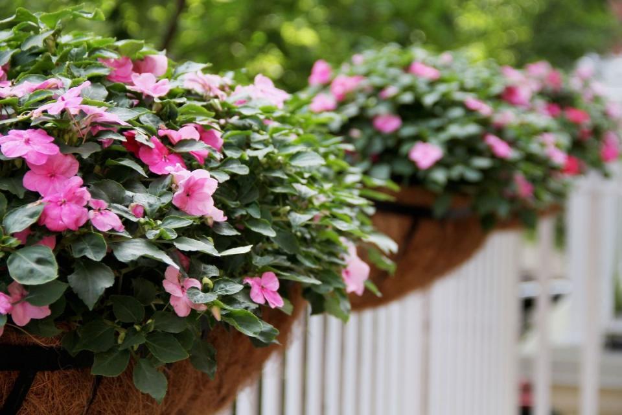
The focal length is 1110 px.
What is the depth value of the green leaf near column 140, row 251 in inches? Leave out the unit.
31.7
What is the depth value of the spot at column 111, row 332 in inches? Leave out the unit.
32.3
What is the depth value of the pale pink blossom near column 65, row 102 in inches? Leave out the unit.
32.6
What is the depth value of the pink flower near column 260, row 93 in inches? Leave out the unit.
43.1
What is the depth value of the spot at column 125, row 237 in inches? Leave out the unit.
32.0
